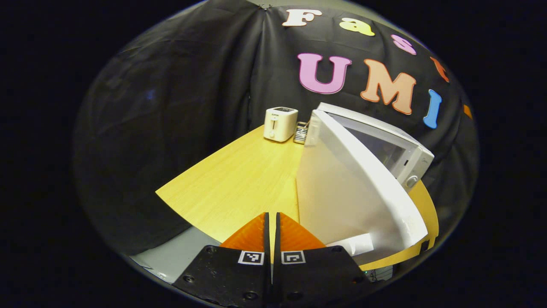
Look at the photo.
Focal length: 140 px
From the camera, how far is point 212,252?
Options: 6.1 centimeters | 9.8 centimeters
6.1 centimeters
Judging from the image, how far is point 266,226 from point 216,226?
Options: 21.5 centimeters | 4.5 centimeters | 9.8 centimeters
21.5 centimeters
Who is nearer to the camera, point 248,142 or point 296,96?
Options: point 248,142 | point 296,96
point 248,142
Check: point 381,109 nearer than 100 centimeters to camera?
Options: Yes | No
Yes
